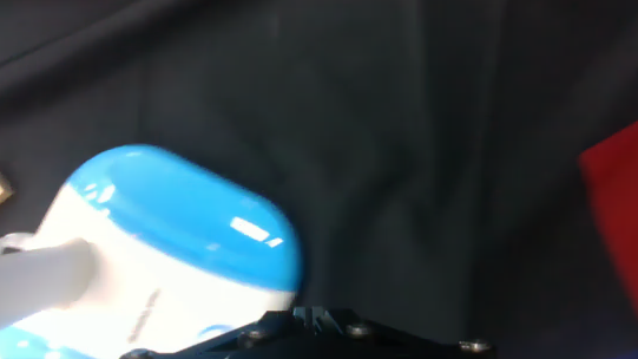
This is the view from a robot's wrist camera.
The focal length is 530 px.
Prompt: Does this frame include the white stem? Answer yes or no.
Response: yes

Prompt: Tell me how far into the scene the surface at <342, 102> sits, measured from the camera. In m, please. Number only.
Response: 0.352

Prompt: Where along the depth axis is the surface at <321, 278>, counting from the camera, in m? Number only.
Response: 0.347

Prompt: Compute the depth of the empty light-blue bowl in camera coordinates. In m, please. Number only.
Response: no empty light-blue bowl in view

